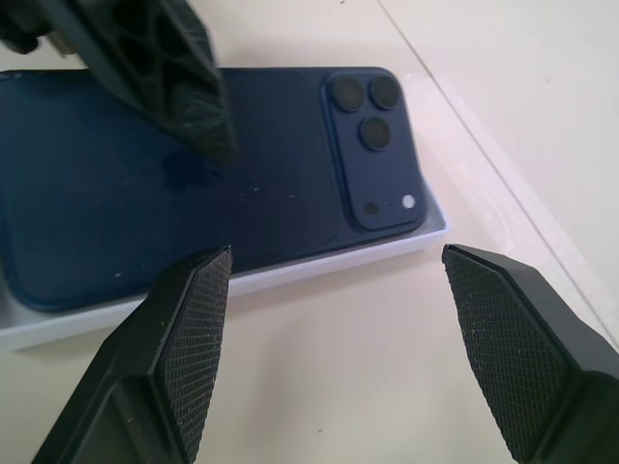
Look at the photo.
The point at x=485, y=314 is at a depth of eighty millimetres.
The z-distance from the camera to the point at x=103, y=29 is eighty-seven millimetres.
Of the point at x=20, y=228 and the point at x=514, y=306, the camera is farther from the point at x=20, y=228.
Along the camera's viewing axis, the point at x=555, y=449 is sixty-two millimetres out.
In this image, the depth of the point at x=335, y=184 is roughly one hundred sixty millimetres.
